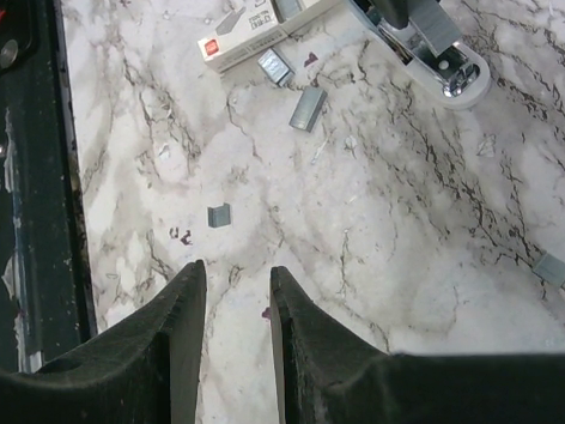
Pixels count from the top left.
> How much distance separates the camera from the surface at column 418, row 149? A rough figure will do.
roughly 10 inches
> which one is more distant the surface at column 554, row 26 or the surface at column 272, row 72
the surface at column 272, row 72
> Camera-to-surface at column 376, row 159 range? A rough figure will do.
roughly 10 inches
